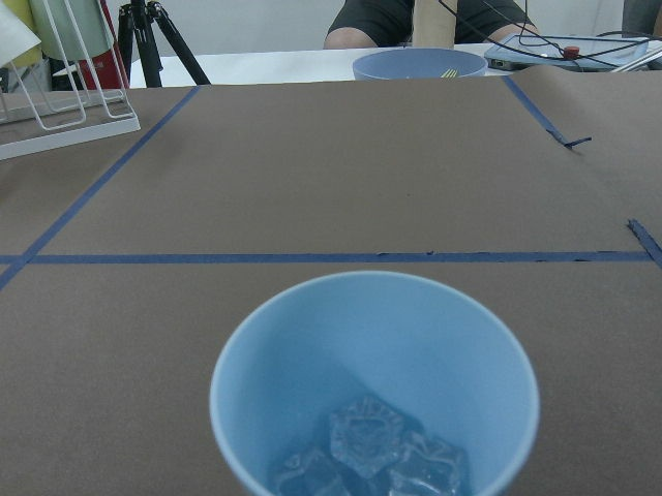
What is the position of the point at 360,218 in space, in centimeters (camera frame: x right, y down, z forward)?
(2.1, -2.3, 34.3)

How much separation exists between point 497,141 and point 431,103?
12.1 centimetres

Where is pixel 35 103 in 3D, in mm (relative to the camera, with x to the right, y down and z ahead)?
(-363, -180, 587)

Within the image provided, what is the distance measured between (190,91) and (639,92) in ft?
1.766

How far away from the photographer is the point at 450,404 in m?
0.150

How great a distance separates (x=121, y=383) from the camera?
0.751 feet

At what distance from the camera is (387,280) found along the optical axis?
14.5 cm

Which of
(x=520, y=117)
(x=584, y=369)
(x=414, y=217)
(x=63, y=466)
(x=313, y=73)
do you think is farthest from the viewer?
(x=313, y=73)

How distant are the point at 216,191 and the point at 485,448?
0.306 metres

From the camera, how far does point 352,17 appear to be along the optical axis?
131.5 centimetres

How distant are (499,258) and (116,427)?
22.6 centimetres

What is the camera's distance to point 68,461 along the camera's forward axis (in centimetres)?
19.6

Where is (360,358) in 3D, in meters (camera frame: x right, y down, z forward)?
(0.010, 0.036, 0.160)

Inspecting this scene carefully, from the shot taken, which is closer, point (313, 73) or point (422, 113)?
point (422, 113)

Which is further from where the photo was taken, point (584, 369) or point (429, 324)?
point (584, 369)

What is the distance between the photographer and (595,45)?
39.32 inches

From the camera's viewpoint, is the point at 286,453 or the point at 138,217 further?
the point at 138,217

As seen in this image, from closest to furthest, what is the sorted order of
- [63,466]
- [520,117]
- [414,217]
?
[63,466] → [414,217] → [520,117]

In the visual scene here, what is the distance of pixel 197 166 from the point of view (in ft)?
1.415

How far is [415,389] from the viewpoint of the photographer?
16.0 cm

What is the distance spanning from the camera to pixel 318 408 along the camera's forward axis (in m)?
0.160

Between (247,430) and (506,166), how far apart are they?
337 millimetres

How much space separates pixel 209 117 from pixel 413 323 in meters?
0.458
